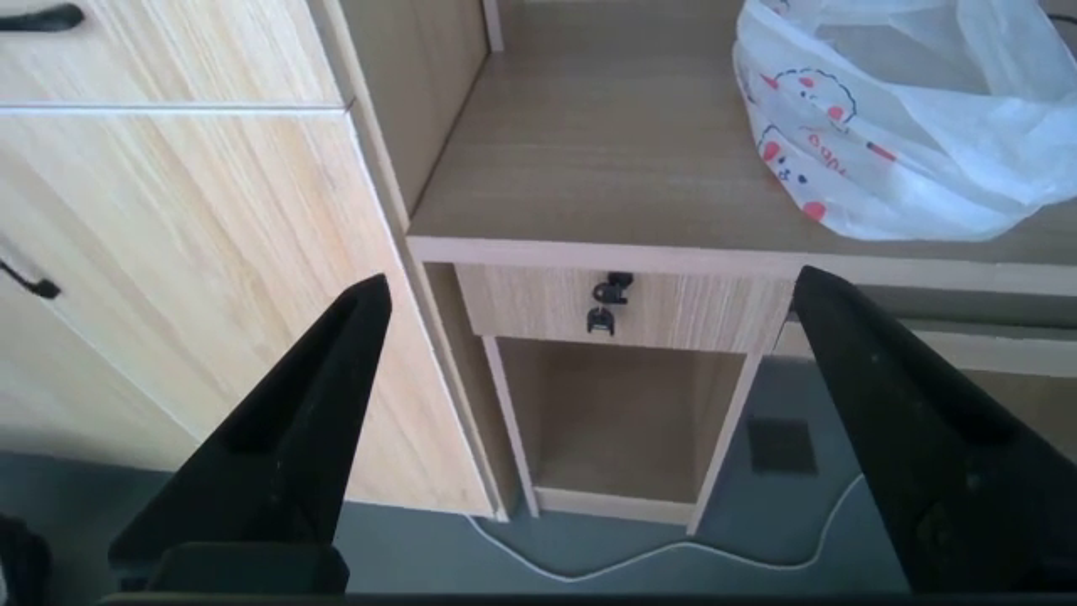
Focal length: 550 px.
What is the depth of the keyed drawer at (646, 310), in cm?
50.0
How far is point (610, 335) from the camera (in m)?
0.53
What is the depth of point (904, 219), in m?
0.38
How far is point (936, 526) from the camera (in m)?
0.09
